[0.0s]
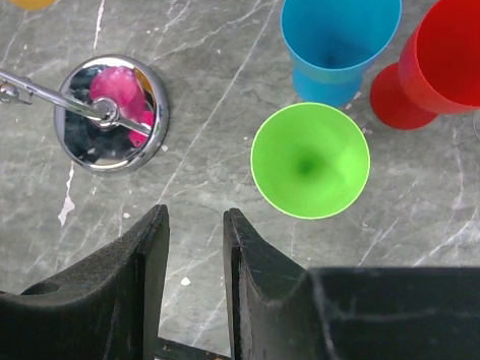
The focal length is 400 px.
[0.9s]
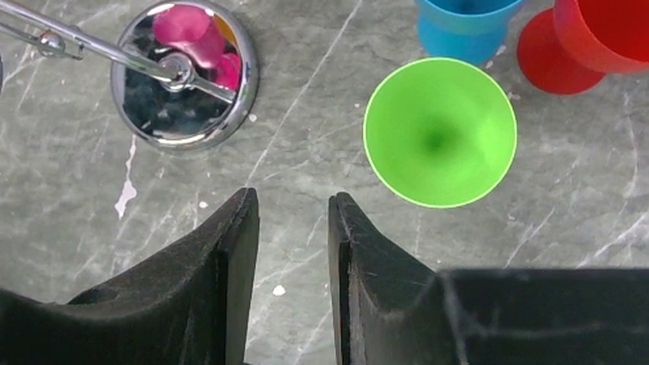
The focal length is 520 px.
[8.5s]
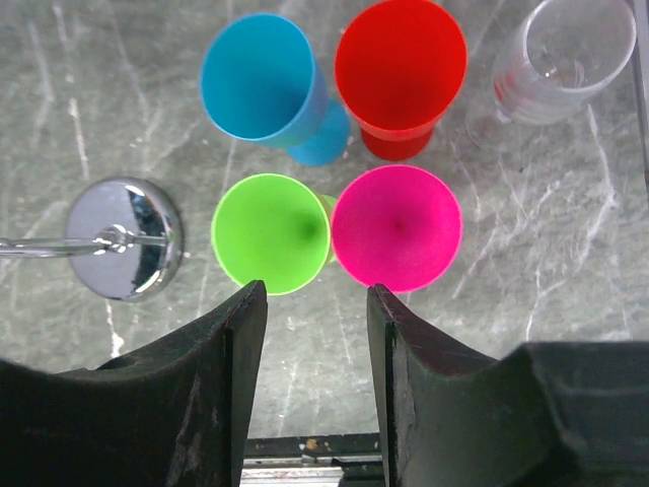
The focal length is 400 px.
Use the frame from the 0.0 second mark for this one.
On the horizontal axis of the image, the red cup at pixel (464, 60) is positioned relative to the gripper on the right.
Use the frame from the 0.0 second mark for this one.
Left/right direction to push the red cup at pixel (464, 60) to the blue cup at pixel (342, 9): left.
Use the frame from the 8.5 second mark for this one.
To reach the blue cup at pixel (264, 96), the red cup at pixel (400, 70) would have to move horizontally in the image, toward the left.
